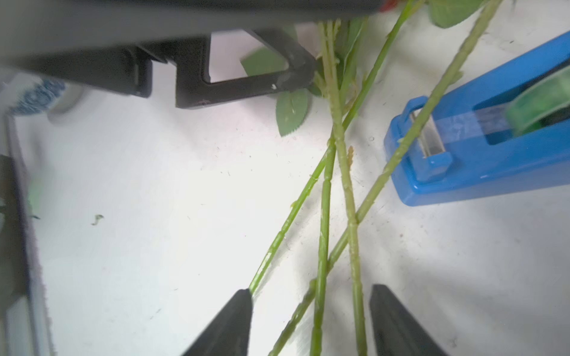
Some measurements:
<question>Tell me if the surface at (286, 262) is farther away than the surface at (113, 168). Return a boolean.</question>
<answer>False</answer>
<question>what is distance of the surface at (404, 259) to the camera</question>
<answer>About 12 cm</answer>
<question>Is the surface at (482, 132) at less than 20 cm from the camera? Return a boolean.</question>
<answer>True</answer>
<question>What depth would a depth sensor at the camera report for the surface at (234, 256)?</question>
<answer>About 15 cm</answer>
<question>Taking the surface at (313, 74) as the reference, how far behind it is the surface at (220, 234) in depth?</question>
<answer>About 5 cm</answer>
